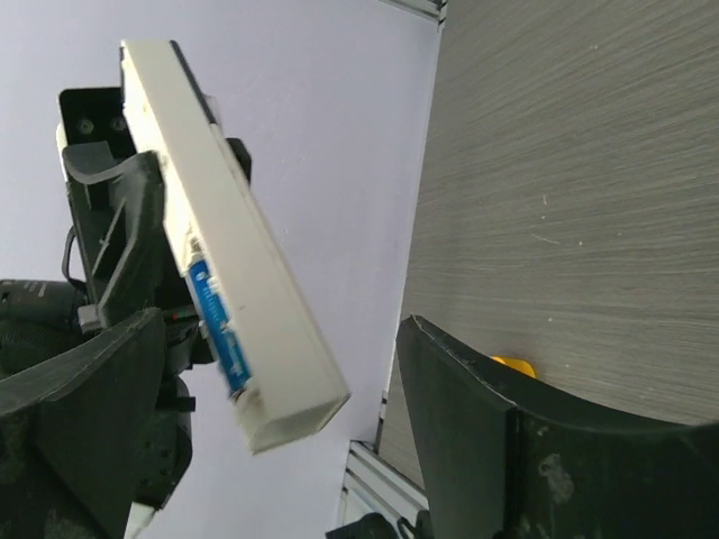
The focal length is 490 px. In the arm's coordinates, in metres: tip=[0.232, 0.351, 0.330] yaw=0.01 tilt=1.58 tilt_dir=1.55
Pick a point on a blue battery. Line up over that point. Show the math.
Blue battery: at (223, 337)
Where the gripper would land: (280, 326)
Gap right in the picture ≈ 0.009 m (measured in the arm's xy plane; from this camera angle, the point appears left of the landing spot)
Gap up in the picture ≈ -0.013 m
Picture right, in the arm's axes = (cos(yaw), sin(yaw)) = (cos(0.01), sin(0.01)) = (1.000, 0.010)
Picture up, in the arm's axes = (-sin(yaw), cos(yaw)) = (-0.010, 1.000)
Move = gap right × picture right + gap up × picture up = 0.009 × (1.000, 0.010) + (-0.013) × (-0.010, 1.000) = (0.009, -0.013) m
New position = tip + move = (0.232, 0.351) + (0.009, -0.013) = (0.241, 0.338) m
Length of the move = √(0.009² + (-0.013)²) = 0.016 m
Lined up to begin with (within 0.02 m)? 0.016 < 0.02, so yes
